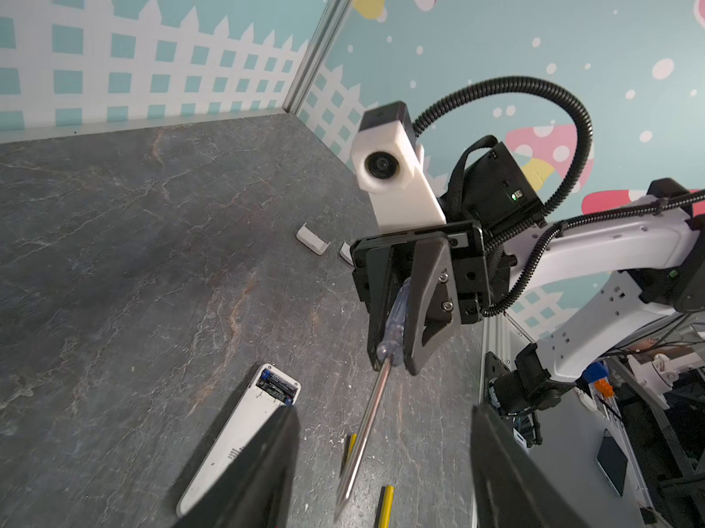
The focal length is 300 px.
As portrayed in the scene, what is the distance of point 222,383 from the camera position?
0.336 meters

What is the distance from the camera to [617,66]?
0.500m

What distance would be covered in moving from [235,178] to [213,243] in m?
0.146

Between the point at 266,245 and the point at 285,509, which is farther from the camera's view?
the point at 266,245

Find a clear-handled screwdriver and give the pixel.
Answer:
[373,402]

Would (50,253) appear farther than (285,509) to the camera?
Yes

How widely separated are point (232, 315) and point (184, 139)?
1.009ft

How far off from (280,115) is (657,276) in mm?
762

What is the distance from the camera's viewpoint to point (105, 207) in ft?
1.231

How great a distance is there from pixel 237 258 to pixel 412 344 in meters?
0.344

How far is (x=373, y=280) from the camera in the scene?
190mm

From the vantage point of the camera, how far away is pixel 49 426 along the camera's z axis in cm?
25.6

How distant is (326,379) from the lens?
40.4 centimetres

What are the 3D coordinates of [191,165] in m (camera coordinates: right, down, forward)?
(-0.247, -0.145, 0.486)

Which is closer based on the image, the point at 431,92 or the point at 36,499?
the point at 36,499

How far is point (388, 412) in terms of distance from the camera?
42.3cm

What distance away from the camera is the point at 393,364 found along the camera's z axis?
6.14 inches

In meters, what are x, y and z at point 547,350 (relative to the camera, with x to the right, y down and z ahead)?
(0.328, 0.135, 0.466)
